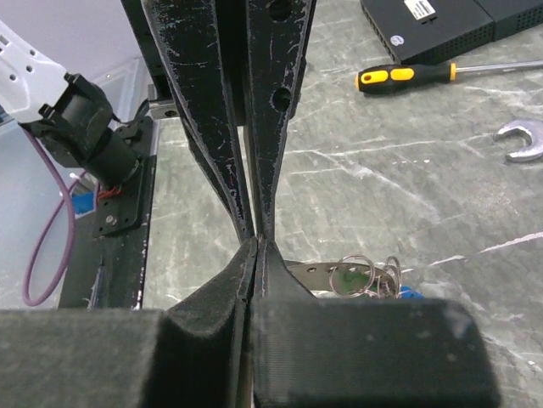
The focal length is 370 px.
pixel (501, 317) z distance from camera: 10.4 inches
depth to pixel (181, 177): 18.8 inches
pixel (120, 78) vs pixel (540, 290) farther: pixel (120, 78)
